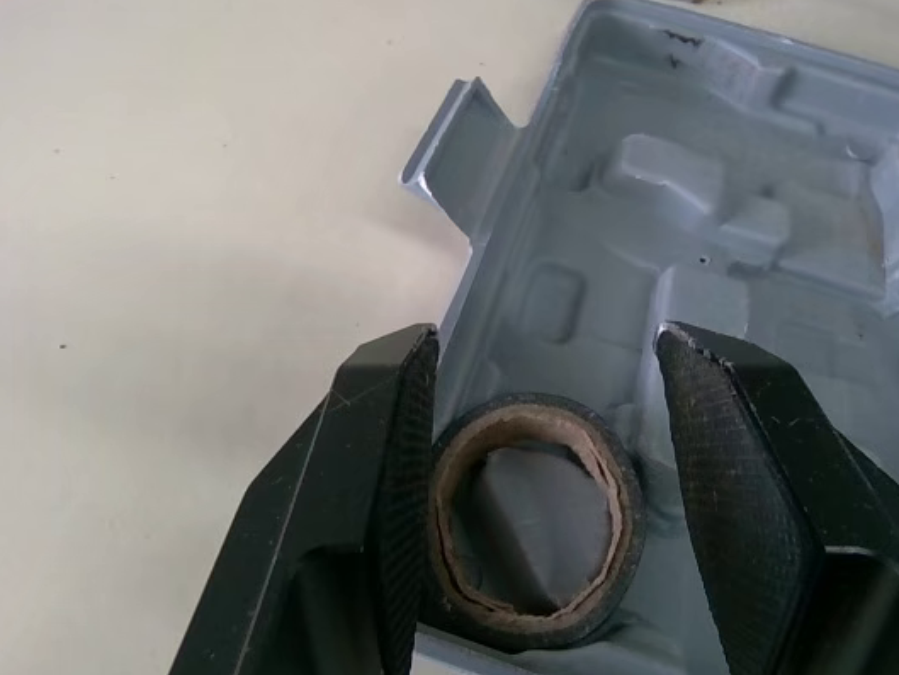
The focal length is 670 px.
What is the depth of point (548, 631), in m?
0.11
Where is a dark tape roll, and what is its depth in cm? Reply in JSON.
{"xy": [514, 420], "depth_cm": 13.1}
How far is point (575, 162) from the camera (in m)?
0.18
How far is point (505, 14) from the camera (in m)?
0.23
